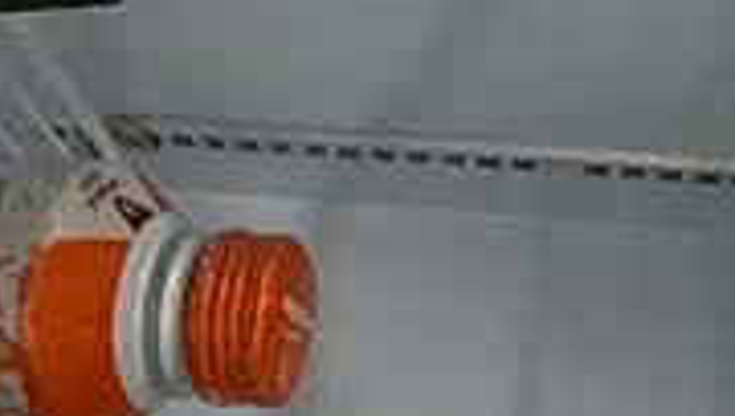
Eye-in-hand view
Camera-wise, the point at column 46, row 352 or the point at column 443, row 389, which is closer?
point at column 46, row 352

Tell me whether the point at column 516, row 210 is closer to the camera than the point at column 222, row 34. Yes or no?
No.

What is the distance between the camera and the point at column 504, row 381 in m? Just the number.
0.345

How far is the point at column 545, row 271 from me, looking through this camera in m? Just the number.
0.364

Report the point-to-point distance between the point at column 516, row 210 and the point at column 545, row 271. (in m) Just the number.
0.029

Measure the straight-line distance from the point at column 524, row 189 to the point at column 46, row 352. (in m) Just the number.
0.227

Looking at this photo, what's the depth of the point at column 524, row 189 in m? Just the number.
0.360

